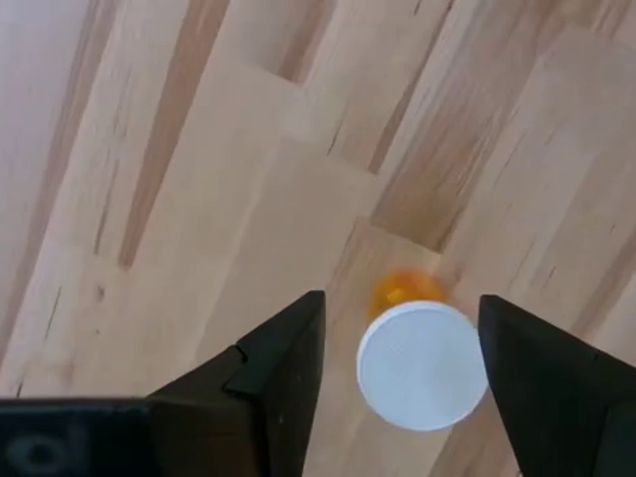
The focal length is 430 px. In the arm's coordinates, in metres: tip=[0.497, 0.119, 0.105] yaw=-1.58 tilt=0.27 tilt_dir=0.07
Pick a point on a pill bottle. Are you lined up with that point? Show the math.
Pill bottle: at (422, 361)
Going straight down, the gripper lands at: (396, 265)
Gap right in the picture ~ 0.006 m
Gap up in the picture ~ -0.024 m
Picture right, in the arm's axes = (cos(yaw), sin(yaw)) = (cos(-1.58), sin(-1.58)) = (-0.009, -1.000)
Picture up, in the arm's axes = (-sin(yaw), cos(yaw)) = (1.000, -0.009)
Move = gap right * picture right + gap up * picture up = 0.006 * (-0.009, -1.000) + (-0.024) * (1.000, -0.009) = (-0.024, -0.006) m
New position = tip + move = (0.497, 0.119) + (-0.024, -0.006) = (0.473, 0.113) m
Length of the move = sqrt((-0.024)**2 + (-0.006)**2) = 0.025 m
Lined up (within 0.02 m)? 0.025 >= 0.02, so no
